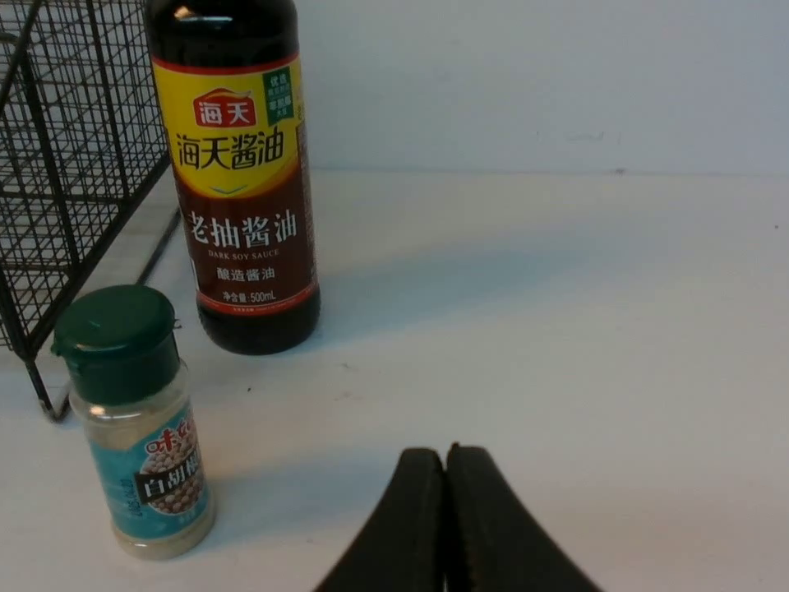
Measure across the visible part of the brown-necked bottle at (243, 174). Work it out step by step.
True span ≈ 5.9 cm
Opposite edges: (176, 180), (306, 169)
Apparent span = √((306 − 176)² + (180 − 169)²) = 130 px
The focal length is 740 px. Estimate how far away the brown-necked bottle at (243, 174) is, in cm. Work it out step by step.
Distance = focal length × true span / apparent span = 740 × 5.9 / 130 = 33.6 cm
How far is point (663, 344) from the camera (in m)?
0.412
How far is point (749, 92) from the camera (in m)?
0.560
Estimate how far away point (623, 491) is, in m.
0.322
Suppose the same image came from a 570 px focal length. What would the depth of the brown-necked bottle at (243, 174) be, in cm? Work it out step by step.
Distance = focal length × true span / apparent span = 570 × 5.9 / 130 = 25.9 cm
